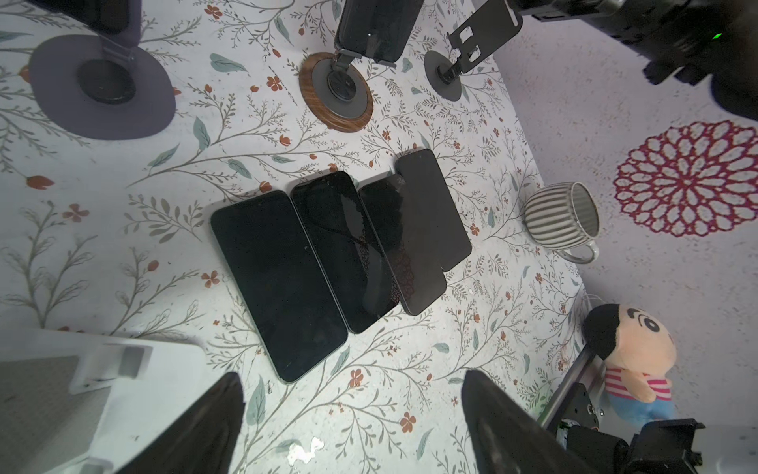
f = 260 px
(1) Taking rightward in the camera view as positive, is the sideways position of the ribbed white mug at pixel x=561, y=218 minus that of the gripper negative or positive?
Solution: positive
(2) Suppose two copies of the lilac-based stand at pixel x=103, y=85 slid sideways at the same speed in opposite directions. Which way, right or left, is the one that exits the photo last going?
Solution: right
